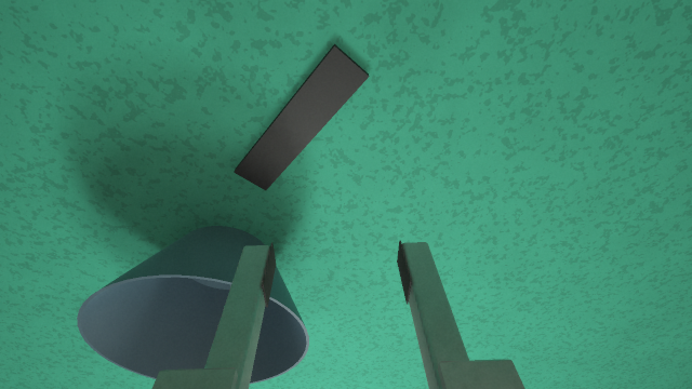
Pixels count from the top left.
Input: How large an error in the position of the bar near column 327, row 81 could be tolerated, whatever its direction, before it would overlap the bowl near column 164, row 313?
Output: 0.04m
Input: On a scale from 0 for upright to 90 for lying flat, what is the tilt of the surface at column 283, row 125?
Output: 90 deg
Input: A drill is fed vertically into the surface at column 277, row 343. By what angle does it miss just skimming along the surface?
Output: 26 deg
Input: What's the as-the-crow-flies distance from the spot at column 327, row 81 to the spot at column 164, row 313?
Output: 0.22m
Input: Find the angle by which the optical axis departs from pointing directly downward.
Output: 40 deg
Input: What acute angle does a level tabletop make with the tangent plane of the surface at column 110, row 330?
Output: 65 deg
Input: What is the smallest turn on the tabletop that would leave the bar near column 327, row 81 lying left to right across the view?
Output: 49 deg
